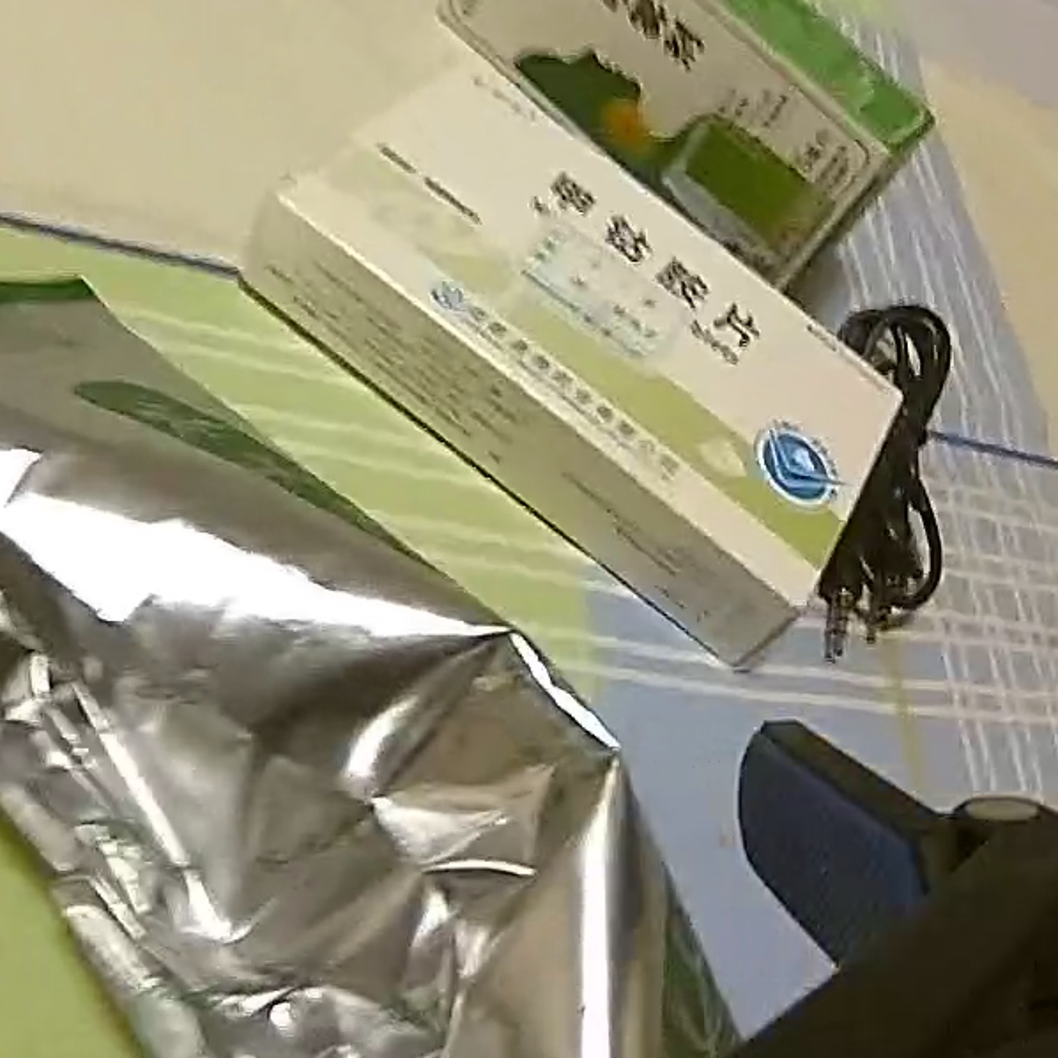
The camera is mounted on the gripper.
How long would the cardboard box at pixel (471, 260) be if I held it up to a ruler?
A. 4.6 inches
B. 9.5 inches

A

